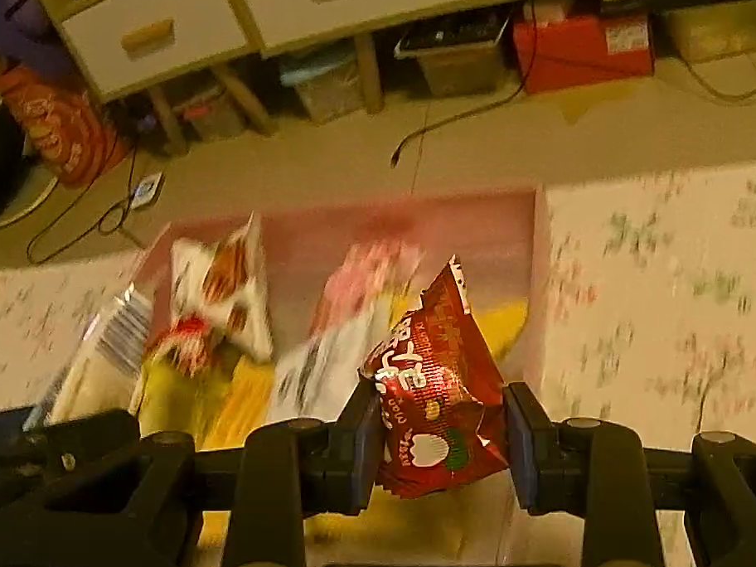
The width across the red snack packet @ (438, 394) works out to 1.1 in.
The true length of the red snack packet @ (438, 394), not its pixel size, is 2.0 in.
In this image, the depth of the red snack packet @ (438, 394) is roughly 5.3 in.
